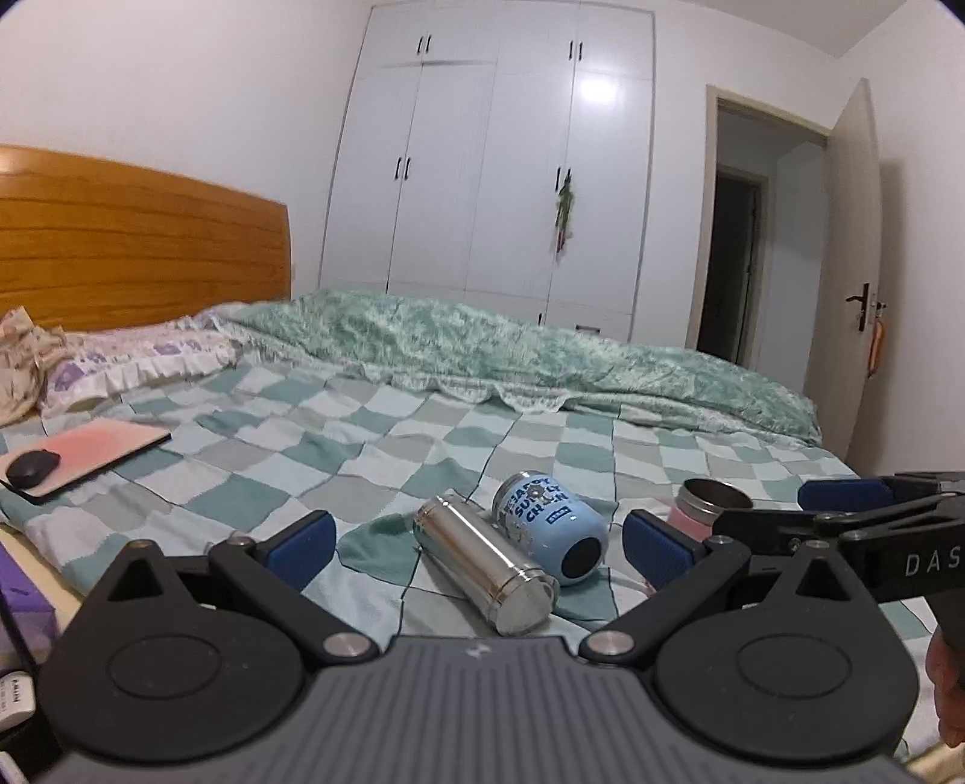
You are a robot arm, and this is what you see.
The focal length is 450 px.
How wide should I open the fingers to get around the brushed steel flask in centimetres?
Somewhere near 5.8 cm.
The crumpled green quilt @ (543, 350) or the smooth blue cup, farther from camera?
It's the crumpled green quilt.
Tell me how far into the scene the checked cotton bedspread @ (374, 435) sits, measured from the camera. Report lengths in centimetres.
Estimated at 73.2 cm.
